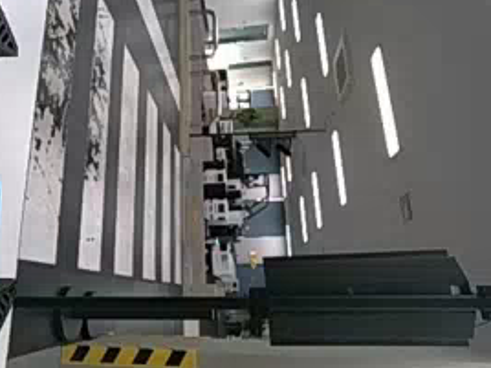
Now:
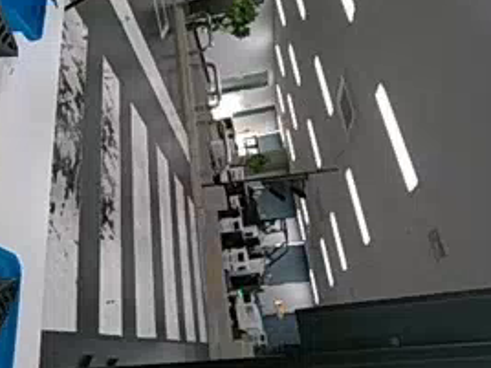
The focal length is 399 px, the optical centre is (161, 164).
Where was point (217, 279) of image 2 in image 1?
[196, 226]
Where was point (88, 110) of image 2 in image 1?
[80, 50]
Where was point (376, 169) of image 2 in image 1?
[362, 133]
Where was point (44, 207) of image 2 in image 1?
[26, 138]
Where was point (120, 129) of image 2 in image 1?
[111, 71]
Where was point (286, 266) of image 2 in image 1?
[264, 220]
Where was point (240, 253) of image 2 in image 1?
[221, 204]
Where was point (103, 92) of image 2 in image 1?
[96, 32]
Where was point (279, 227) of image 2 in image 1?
[262, 182]
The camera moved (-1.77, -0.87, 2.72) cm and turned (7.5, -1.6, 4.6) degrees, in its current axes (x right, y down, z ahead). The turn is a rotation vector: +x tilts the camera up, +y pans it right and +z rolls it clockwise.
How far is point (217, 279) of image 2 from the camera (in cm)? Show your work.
Match in image 1: (196, 226)
Lens distortion: small
Corrected for the turn = (196, 226) rotated by (-7.5, 1.6, -4.6) degrees = (216, 278)
Shift in x = 216 - 217 = -1 px, too small to triangulate
Depth by eye: about 723.8 cm
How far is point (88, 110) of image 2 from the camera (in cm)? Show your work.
Match in image 1: (80, 50)
Lens distortion: small
Corrected for the turn = (80, 50) rotated by (-7.5, 1.6, -4.6) degrees = (87, 111)
Shift in x = 87 - 88 = -1 px, too small to triangulate
Depth by eye: about 297.7 cm
